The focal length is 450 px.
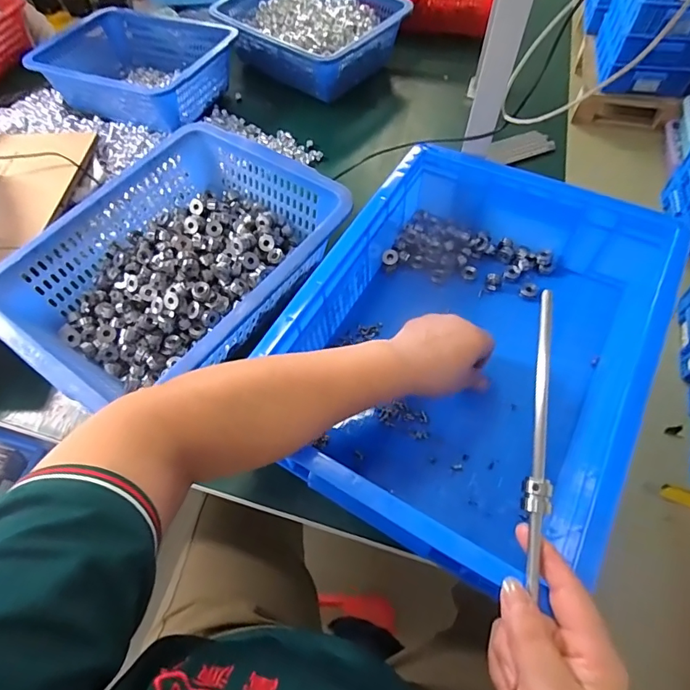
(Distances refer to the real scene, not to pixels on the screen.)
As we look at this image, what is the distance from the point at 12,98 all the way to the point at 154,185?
50.5 cm

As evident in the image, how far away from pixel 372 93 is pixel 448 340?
62.5 cm

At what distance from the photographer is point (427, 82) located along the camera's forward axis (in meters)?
0.810

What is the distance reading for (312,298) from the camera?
0.443 metres

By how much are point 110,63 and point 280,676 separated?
3.326 feet

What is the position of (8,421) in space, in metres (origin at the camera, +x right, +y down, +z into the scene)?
(-0.388, 0.087, 0.493)

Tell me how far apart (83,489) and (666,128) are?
239.1 cm

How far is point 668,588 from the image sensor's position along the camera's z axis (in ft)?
3.564

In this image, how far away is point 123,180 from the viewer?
0.542 metres

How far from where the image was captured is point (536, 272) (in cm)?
57.5

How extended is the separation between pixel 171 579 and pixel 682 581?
1.127 meters

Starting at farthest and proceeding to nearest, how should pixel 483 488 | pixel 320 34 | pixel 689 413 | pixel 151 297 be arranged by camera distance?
pixel 689 413
pixel 320 34
pixel 151 297
pixel 483 488

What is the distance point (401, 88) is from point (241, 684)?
2.888 ft

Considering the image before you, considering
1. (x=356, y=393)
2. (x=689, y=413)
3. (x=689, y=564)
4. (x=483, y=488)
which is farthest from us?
(x=689, y=413)

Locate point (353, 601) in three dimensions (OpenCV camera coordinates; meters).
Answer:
(0.012, 0.523, 0.931)

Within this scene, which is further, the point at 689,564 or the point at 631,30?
the point at 631,30

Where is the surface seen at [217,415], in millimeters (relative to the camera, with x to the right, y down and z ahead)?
(-89, 48, 304)

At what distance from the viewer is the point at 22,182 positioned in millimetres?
597

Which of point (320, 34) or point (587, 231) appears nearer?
point (587, 231)

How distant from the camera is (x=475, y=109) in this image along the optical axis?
0.494m

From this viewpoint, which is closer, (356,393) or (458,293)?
(356,393)

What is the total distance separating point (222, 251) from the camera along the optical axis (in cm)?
53.4

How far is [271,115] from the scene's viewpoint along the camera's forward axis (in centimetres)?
77.3
